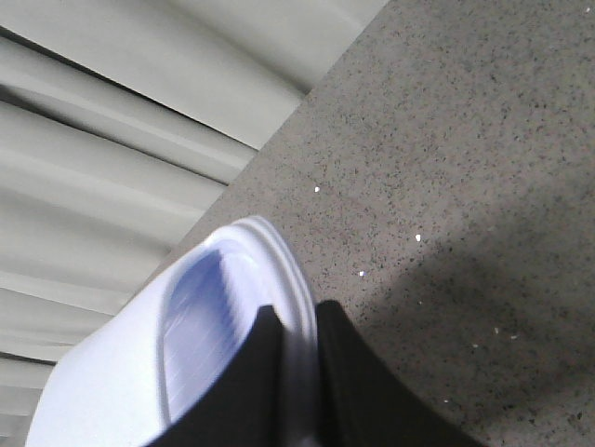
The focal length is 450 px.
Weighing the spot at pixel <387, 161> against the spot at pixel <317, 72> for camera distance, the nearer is the spot at pixel <387, 161>.
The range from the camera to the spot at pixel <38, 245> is 0.663 metres.
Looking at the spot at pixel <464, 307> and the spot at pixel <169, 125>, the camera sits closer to the spot at pixel <464, 307>.
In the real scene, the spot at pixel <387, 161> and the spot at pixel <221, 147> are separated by 0.266 metres, point to point.
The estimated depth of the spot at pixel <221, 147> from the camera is 0.582 metres.
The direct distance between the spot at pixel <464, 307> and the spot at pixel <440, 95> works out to 0.171 metres.
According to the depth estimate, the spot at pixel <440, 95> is 0.362 metres from the camera.
